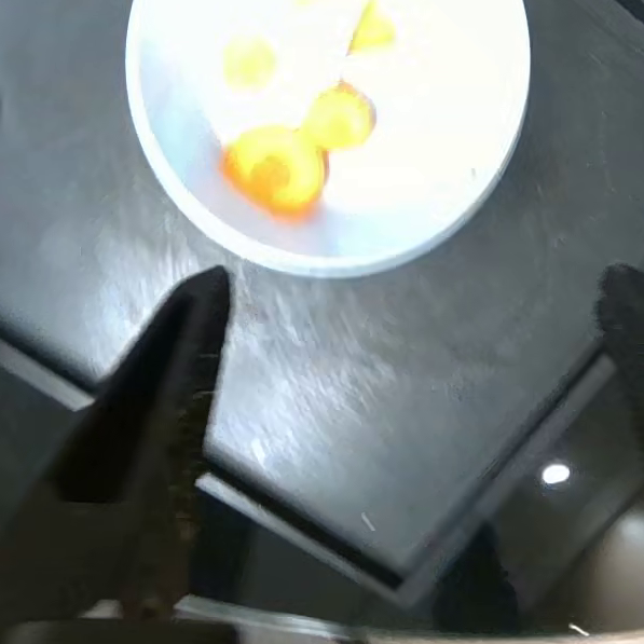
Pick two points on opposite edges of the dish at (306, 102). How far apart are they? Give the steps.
True size ≈ 12.2 cm
Endpoints: (128, 102), (526, 102)
Apparent size = 526 − 128 = 398 px
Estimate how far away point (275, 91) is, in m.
0.24
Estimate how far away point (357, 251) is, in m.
0.23
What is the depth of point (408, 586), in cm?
30.6
